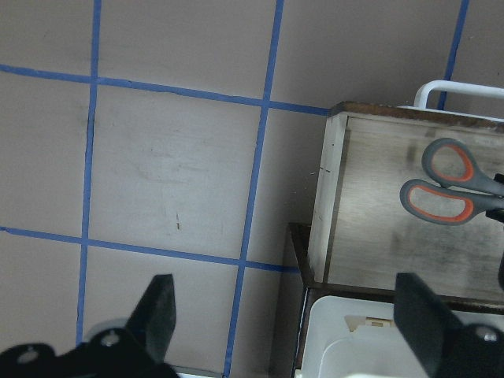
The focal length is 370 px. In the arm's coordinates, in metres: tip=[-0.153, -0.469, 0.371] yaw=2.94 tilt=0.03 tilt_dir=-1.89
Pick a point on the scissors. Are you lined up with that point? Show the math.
Scissors: at (473, 179)
Spot straight below the gripper: (271, 168)
Gap right in the picture ≈ 0.202 m
Gap up in the picture ≈ 0.006 m (measured in the arm's xy plane; from this camera angle, the point appears below the landing spot)
Picture right, in the arm's axes = (cos(yaw), sin(yaw)) = (cos(2.94), sin(2.94)) = (-0.980, 0.200)
Picture up, in the arm's axes = (-sin(yaw), cos(yaw)) = (-0.200, -0.980)
Move = gap right · picture right + gap up · picture up = 0.202 · (-0.980, 0.200) + 0.006 · (-0.200, -0.980) = (-0.199, 0.035) m
Target = tip + move = (-0.153, -0.469) + (-0.199, 0.035) = (-0.352, -0.434) m
Distance to move = √((-0.199)² + 0.035²) = 0.202 m
Lined up (within 0.02 m)? 0.202 ≥ 0.02, so no
